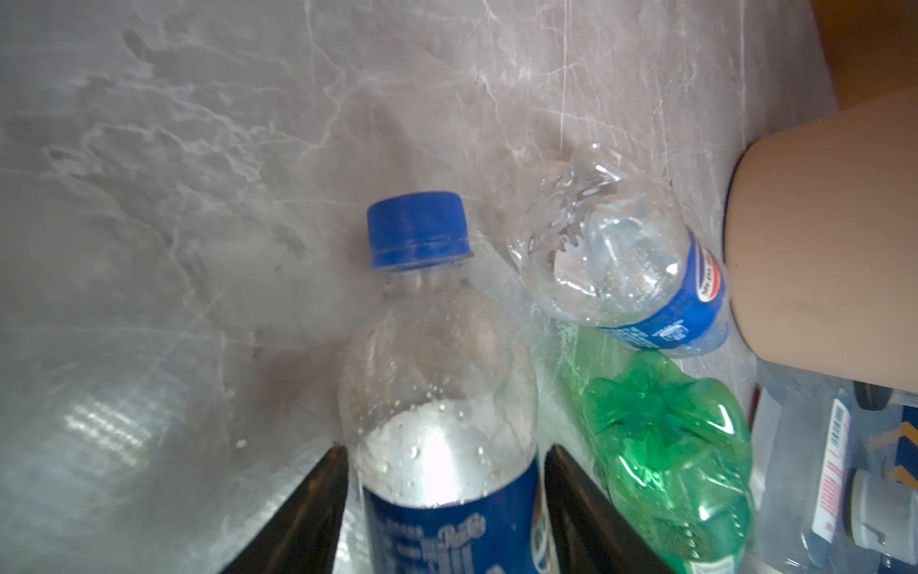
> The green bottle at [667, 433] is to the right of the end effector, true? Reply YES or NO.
YES.
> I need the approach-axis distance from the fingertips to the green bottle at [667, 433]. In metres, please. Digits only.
0.024
